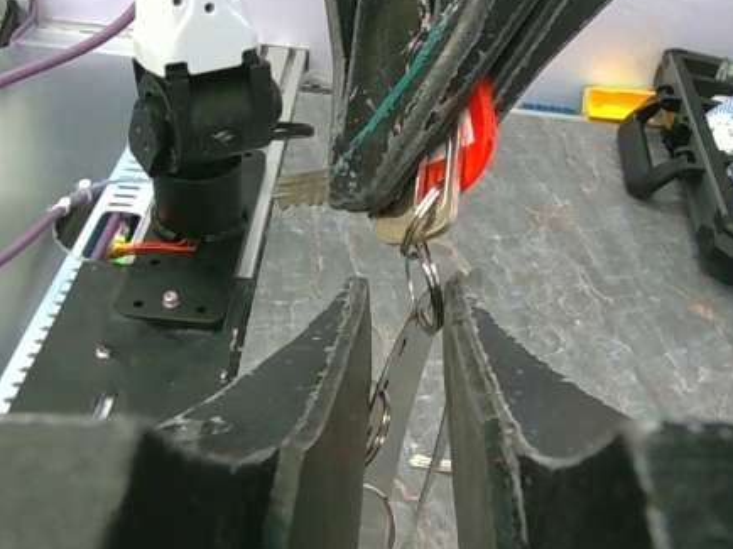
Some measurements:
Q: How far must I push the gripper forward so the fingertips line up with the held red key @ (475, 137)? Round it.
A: 1 centimeter.
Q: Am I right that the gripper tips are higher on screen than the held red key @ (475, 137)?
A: No.
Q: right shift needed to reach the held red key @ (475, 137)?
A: Yes.
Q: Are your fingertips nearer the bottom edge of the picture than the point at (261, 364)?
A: No.
